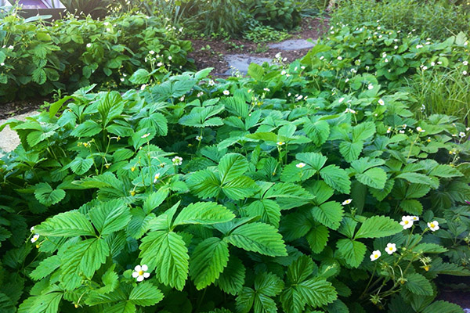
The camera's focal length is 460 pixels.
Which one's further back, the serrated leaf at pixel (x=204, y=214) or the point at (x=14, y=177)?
In terms of distance to the camera, between the serrated leaf at pixel (x=204, y=214) and the point at (x=14, y=177) the larger belongs to the point at (x=14, y=177).
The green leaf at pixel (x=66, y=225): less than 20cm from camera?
No.
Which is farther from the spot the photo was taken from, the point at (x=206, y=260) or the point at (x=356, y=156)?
Of the point at (x=206, y=260) and the point at (x=356, y=156), the more remote from the camera is the point at (x=356, y=156).
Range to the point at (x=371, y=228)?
Judging by eye, the point at (x=371, y=228) is 49.8cm from the camera.
